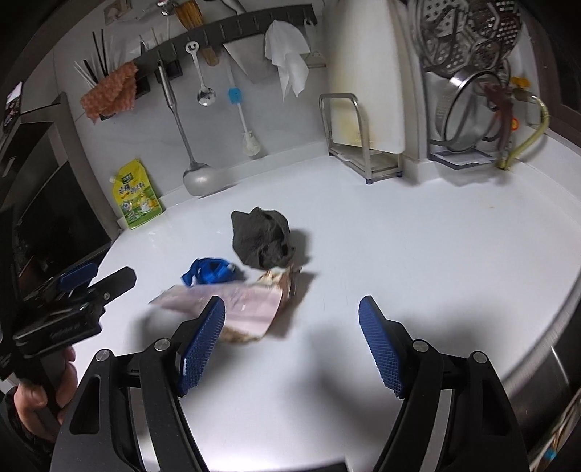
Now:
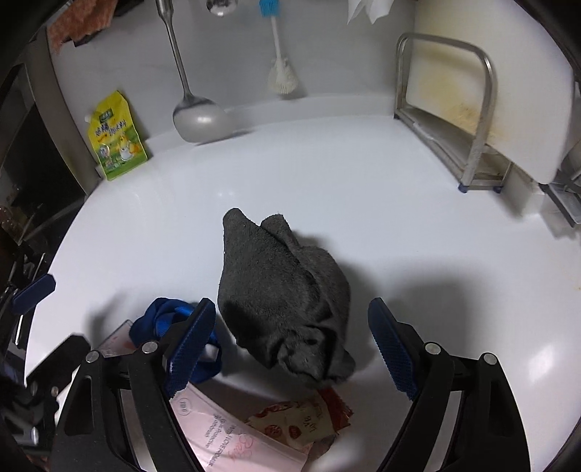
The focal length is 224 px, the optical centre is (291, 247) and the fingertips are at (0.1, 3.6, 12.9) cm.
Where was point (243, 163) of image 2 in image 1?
[234, 202]
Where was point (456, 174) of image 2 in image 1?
[363, 175]
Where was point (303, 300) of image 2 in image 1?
[268, 226]
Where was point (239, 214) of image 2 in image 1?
[237, 212]
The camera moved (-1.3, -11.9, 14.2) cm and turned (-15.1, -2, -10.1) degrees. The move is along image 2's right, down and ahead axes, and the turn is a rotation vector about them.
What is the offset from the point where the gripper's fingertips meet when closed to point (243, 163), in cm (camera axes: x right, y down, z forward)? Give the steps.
Match in image 1: (234, 202)
Lens distortion: small
With the camera's turn undone = (234, 202) rotated by (15.1, 2, 10.1) degrees = (252, 127)
Shift in y = 127 − 163 = -36 px
Pixels from centre = 127 − 247 = -120 px
Depth = (focal length × move down − pixels from centre × move ahead) ÷ shift = (224 × (-11.9) − (-120) × 14.2) ÷ (-36) = (-2665.6 − (-1704)) ÷ (-36) = -961.6 ÷ (-36) = 26.7 cm
Right of the camera ≈ -6.2 cm
Down from the camera ≈ -10.7 cm
From the fingertips = (right, down, depth) − fingertips = (-6.2, -10.7, 26.7) − (0.1, 3.6, 12.9) = (-6.3, -14.3, 13.8) cm
If I closed now, would that point be between the fingertips? no
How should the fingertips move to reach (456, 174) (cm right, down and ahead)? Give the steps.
Match in image 1: (363, 175)
Lens distortion: too large to triangulate
Depth by eye ≈ 20.2 cm
Right of the camera ≈ 19.6 cm
Down from the camera ≈ -8.7 cm
From the fingertips = (right, down, depth) − fingertips = (19.6, -8.7, 20.2) − (0.1, 3.6, 12.9) = (19.5, -12.3, 7.3) cm
If I closed now, would that point be between the fingertips? no
